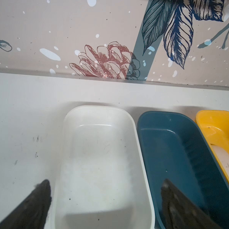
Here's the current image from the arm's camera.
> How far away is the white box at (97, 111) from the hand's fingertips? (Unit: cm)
23.6
